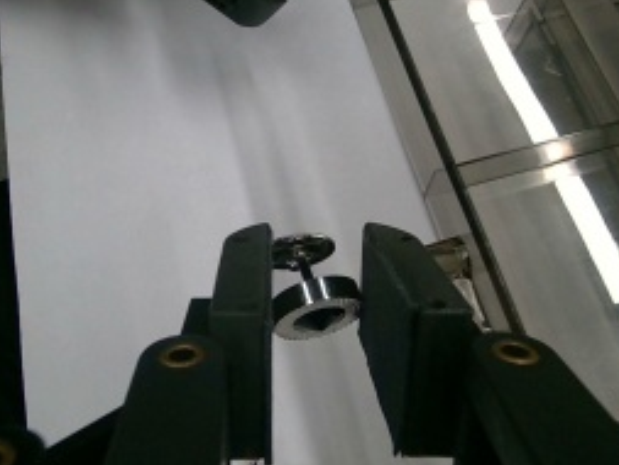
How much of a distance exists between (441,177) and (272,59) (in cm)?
14.2

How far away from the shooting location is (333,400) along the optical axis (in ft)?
0.662

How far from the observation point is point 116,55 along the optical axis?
25.0 centimetres

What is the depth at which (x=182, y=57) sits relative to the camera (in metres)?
0.251

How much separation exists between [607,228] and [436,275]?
0.176 meters

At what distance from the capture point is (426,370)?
77mm

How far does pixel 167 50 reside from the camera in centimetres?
25.2

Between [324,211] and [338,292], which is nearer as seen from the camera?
[338,292]

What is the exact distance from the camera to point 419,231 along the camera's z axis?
0.226 m

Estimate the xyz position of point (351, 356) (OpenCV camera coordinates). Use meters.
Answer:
(0.016, 0.048, 0.207)

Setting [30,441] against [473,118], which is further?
[473,118]

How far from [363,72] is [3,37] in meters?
0.177

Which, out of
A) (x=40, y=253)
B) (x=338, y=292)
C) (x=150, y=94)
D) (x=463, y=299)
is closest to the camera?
(x=463, y=299)

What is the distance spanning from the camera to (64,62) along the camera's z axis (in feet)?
0.813

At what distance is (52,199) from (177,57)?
0.089 metres

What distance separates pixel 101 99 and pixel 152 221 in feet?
0.223

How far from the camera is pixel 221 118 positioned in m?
0.240

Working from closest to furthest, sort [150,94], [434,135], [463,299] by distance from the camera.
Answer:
1. [463,299]
2. [434,135]
3. [150,94]

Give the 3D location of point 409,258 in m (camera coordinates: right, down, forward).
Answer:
(0.017, 0.004, 0.090)

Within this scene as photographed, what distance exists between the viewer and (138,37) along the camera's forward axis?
25.4cm

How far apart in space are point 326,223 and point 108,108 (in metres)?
0.114

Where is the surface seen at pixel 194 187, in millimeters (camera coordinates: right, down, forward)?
(-50, -20, 229)

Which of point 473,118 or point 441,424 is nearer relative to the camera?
point 441,424
